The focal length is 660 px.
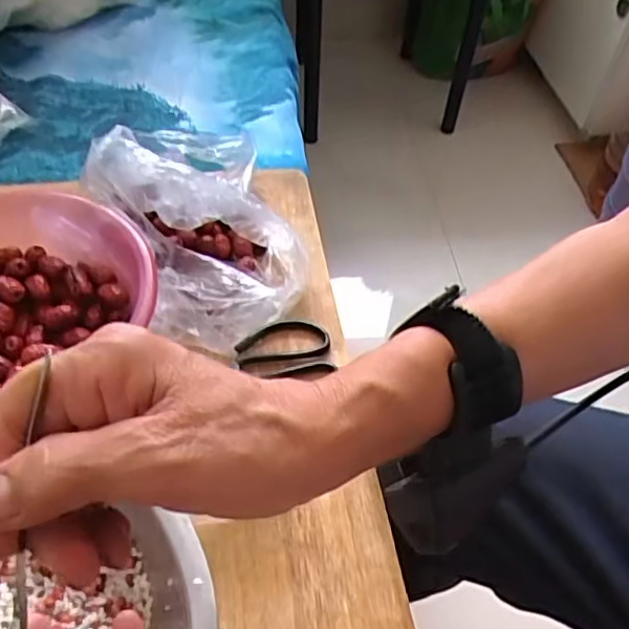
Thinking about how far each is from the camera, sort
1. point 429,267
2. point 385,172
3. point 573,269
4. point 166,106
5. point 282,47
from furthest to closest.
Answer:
1. point 429,267
2. point 385,172
3. point 282,47
4. point 166,106
5. point 573,269

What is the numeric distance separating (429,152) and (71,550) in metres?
1.408

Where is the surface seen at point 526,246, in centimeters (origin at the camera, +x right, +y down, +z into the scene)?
(57.0, -18.2, 176.1)

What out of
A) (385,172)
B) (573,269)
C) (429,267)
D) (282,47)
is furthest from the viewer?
(429,267)

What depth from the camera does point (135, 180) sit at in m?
0.597

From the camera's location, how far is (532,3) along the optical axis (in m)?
1.490

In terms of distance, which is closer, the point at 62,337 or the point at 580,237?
the point at 580,237

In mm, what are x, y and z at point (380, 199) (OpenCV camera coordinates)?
(146, -257, 1466)

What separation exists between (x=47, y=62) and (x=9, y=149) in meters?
0.165

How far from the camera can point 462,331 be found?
0.267 m

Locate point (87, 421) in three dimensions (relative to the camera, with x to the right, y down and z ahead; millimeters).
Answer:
(-74, 35, 212)

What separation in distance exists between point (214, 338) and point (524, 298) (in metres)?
0.317

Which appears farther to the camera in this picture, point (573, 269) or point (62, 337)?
point (62, 337)

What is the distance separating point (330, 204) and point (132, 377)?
121.5 cm

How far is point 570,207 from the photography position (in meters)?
1.760

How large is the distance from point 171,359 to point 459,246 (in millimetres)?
1514

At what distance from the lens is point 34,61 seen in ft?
2.855

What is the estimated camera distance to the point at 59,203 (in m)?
0.578

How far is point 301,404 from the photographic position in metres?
0.230

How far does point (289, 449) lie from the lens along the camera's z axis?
0.218 metres

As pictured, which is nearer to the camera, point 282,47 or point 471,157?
point 282,47

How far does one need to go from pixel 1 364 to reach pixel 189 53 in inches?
22.30

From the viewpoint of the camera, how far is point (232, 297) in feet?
1.815
